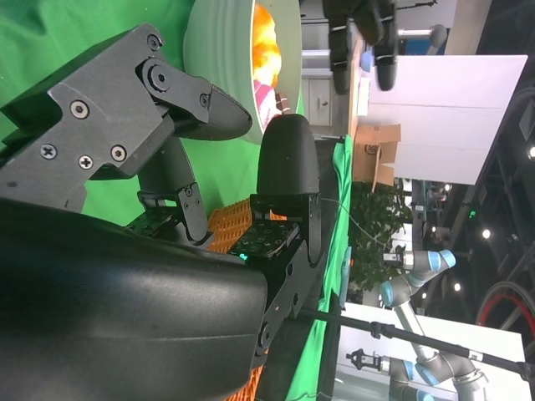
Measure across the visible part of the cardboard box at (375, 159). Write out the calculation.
Actual span ≈ 49.1 cm
Edges: (375, 185), (377, 126)
Apparent span = √((377 - 375)² + (185 - 126)²) = 59 px
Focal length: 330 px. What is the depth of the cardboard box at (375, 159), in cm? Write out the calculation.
Distance from the camera = focal length · actual span / apparent span = 330 · 49.1 / 59 = 274.6 cm
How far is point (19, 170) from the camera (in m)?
0.075
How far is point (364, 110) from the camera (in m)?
2.573
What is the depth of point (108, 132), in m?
0.095
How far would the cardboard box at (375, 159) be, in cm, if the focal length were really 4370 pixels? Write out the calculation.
Distance from the camera = focal length · actual span / apparent span = 4370 · 49.1 / 59 = 3636.7 cm
